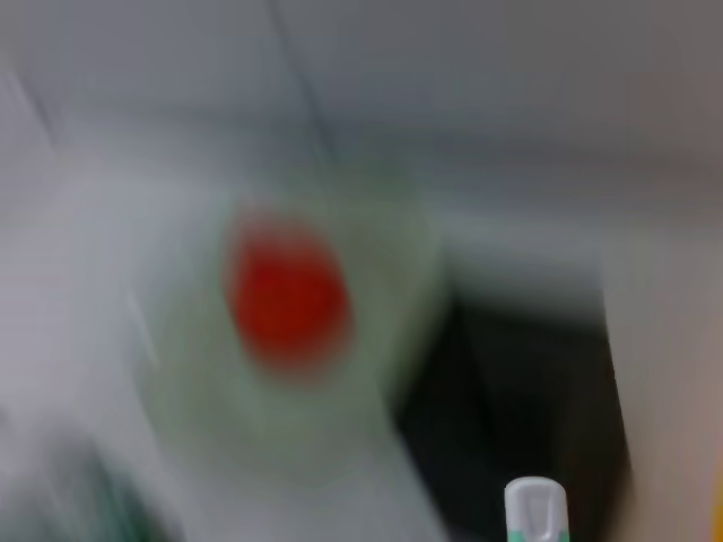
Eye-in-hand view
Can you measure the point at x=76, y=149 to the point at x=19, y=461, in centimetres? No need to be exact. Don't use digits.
forty-two centimetres
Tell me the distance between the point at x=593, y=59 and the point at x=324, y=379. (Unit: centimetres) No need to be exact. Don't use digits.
twenty-six centimetres
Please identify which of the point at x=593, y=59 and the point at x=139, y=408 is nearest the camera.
the point at x=593, y=59
